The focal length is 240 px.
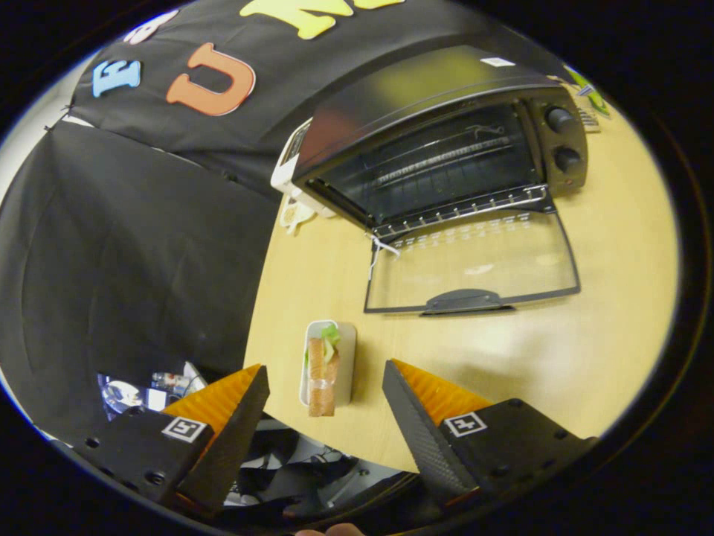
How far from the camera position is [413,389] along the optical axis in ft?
0.345

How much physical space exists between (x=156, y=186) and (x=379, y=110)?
0.894m

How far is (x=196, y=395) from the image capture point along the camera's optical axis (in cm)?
8.1

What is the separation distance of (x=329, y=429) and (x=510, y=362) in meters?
0.304

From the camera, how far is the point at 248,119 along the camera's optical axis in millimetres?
542

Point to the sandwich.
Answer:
(322, 370)

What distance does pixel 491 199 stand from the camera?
269 millimetres

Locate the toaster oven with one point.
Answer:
[438, 141]

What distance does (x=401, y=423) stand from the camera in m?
0.096

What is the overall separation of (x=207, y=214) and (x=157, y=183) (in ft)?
0.901

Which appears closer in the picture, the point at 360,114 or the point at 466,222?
the point at 360,114

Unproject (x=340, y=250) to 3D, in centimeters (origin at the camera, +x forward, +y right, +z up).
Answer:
(47.7, -3.3, 4.0)

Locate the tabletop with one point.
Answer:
[587, 350]

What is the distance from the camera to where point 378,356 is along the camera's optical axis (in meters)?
0.325

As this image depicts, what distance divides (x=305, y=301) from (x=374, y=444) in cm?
34.7

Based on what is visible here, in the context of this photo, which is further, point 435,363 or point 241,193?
point 241,193

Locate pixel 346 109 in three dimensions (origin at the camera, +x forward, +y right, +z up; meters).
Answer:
(0.259, -0.004, 0.249)

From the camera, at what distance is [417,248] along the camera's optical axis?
363mm

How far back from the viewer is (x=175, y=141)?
0.552 m

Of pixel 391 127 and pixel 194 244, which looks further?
pixel 194 244
